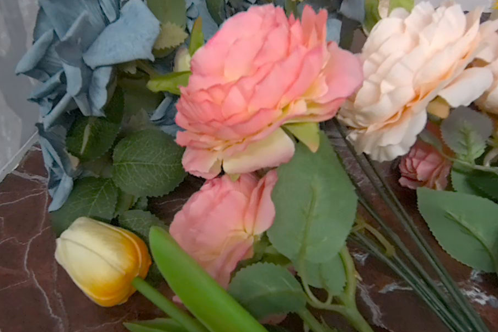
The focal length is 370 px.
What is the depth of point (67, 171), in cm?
19.4
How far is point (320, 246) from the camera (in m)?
0.142
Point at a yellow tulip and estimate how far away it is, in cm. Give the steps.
Pixel: (101, 254)
Endpoints: (71, 224), (134, 288)
Span in pixels = sqrt((134 - 71)^2 + (288 - 224)^2) = 90 px
Physical span: about 4.0 cm
Distance = focal length * physical span / span in pixels = 370 * 4.0 / 90 = 16.4 cm
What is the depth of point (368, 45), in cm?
15.9
